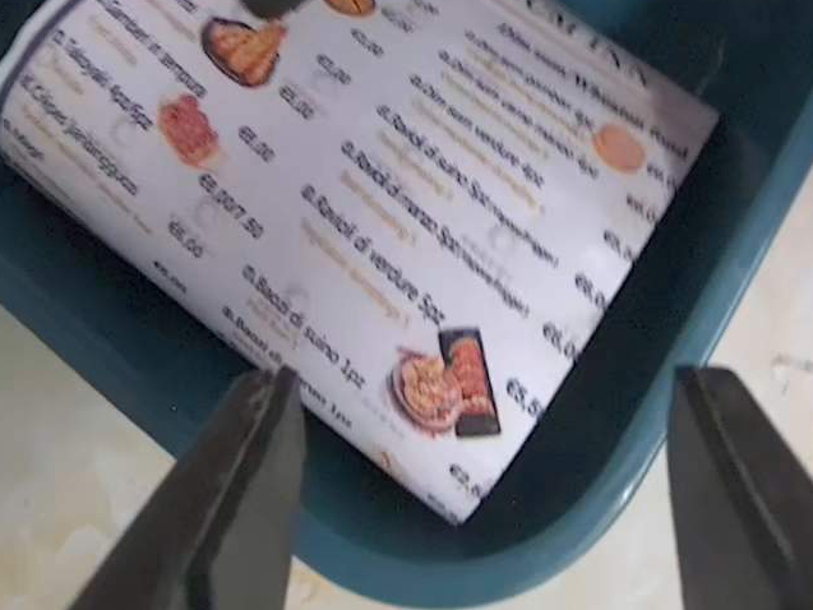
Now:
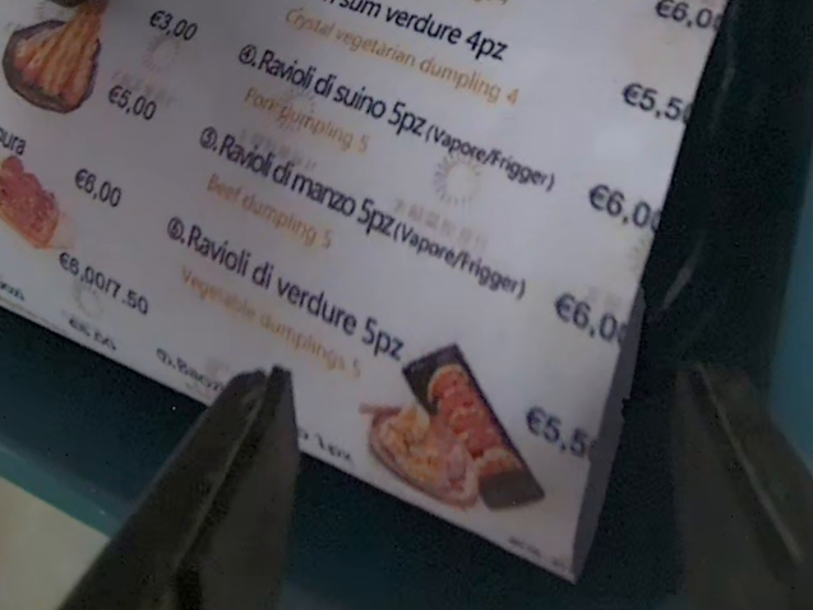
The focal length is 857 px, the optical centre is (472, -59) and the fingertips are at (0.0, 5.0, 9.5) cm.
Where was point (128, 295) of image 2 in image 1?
[248, 221]
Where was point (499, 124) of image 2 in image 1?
[532, 219]
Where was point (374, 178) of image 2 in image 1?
[451, 217]
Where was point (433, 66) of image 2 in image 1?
[500, 172]
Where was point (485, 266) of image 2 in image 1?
[508, 292]
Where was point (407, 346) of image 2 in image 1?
[447, 319]
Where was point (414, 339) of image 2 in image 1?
[452, 317]
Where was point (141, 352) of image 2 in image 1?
[227, 263]
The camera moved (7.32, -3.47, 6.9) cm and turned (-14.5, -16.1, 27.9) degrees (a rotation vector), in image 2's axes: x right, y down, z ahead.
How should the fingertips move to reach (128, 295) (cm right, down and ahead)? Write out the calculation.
In image 1: (248, 221)
Lens distortion: small
Without the rotation = (248, 221) rotated by (14.5, 16.1, -27.9) degrees = (586, 10)
Disparity in x = 586 - 128 = 458 px
Pixels from centre = 586 - 472 = 114 px
Depth = (focal length * move right - pixels from centre * move ahead) / disparity = (857 * 7.32 - 114 * 6.9) / 458 = (6273.24 - 786.6) / 458 = 5486.64 / 458 = 12.0 cm
Right of the camera: about -4.8 cm
Down from the camera: about 4.7 cm
From the fingertips = (right, down, depth) - fingertips = (-4.8, 4.7, 12.0) - (0.0, 5.0, 9.5) = (-4.8, -0.3, 2.5) cm
Would closing now pinch that exact spot? no
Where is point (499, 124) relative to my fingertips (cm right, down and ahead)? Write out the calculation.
In image 1: (532, 219)
Lens distortion: small
Without the rotation = (532, 219) rotated by (14.5, 16.1, -27.9) degrees = (848, -109)
Disparity in x = 848 - 499 = 349 px
Pixels from centre = 848 - 472 = 376 px
Depth = (focal length * move right - pixels from centre * move ahead) / disparity = (857 * 7.32 - 376 * 6.9) / 349 = (6273.24 - 2594.4) / 349 = 3678.84 / 349 = 10.5 cm
Right of the camera = (x - centre x) * depth / focal length = (499 - 472) * 10.5 / 857 = 0.3 cm
Down from the camera = (y - centre y) * depth / focal length = (124 - (-59)) * 10.5 / 857 = 2.2 cm
From the fingertips = (right, down, depth) - fingertips = (0.3, 2.2, 10.5) - (0.0, 5.0, 9.5) = (0.3, -2.8, 1.0) cm
Would closing now pinch that exact spot? no
